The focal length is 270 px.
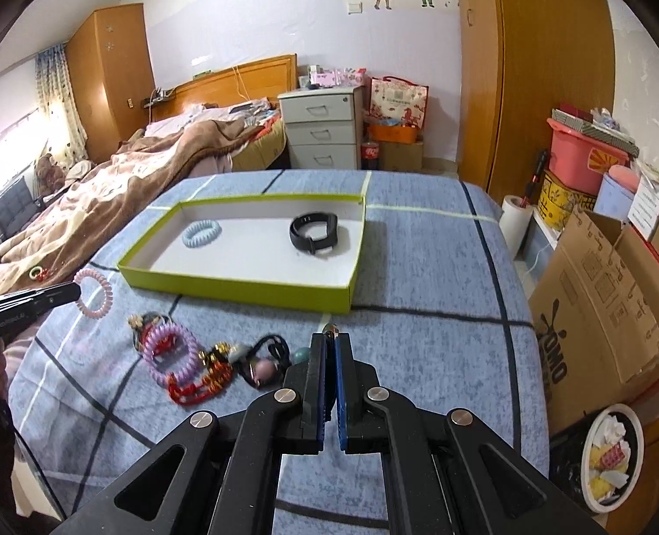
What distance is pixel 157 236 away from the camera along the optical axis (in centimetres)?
31.7

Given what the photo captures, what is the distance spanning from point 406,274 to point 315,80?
5.253ft

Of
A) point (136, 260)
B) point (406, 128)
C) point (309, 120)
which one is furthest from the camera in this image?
point (406, 128)

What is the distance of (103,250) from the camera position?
0.338 meters

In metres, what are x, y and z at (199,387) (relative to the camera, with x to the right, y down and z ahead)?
(-0.098, 0.090, 0.171)

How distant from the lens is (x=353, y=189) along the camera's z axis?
0.382m

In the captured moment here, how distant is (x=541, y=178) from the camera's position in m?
0.752

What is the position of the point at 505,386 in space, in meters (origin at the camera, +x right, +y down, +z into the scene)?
(0.129, 0.086, 0.152)

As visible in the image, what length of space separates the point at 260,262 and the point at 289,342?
10.5cm

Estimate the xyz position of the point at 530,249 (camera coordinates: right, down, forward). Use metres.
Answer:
(0.811, -0.080, 0.861)

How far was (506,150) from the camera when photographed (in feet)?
2.566

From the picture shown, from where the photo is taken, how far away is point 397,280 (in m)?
0.242

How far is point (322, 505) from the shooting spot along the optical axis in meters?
0.111

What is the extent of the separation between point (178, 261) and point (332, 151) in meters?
1.249

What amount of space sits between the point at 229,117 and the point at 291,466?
169.6 centimetres

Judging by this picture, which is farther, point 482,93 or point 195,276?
point 482,93

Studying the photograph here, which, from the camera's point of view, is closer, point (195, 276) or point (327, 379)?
point (327, 379)

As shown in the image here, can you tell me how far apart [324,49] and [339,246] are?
1.734 metres

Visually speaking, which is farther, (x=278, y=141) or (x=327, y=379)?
(x=278, y=141)

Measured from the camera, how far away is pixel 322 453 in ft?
0.450

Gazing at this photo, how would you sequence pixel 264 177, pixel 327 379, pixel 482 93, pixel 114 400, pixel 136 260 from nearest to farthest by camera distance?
pixel 327 379, pixel 114 400, pixel 136 260, pixel 264 177, pixel 482 93

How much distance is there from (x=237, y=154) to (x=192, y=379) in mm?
1078

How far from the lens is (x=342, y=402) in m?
0.075
